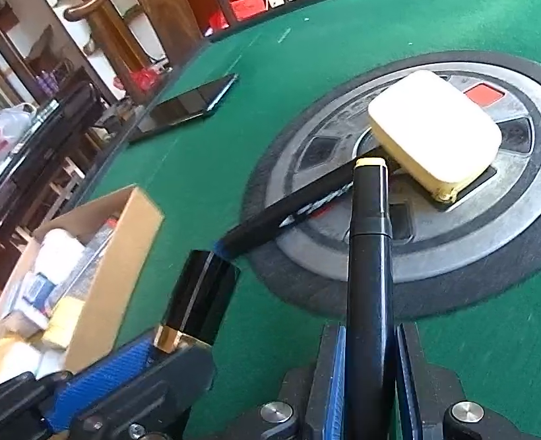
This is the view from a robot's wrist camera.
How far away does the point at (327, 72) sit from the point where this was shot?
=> The point at (327, 72) sits about 349 mm away.
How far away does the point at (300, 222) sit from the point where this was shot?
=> The point at (300, 222) sits about 229 mm away.
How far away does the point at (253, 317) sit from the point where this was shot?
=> The point at (253, 317) sits about 203 mm away.
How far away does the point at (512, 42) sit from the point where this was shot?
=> The point at (512, 42) sits about 247 mm away.
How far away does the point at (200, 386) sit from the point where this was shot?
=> The point at (200, 386) sits about 126 mm away.
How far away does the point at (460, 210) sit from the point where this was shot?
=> The point at (460, 210) sits about 176 mm away.
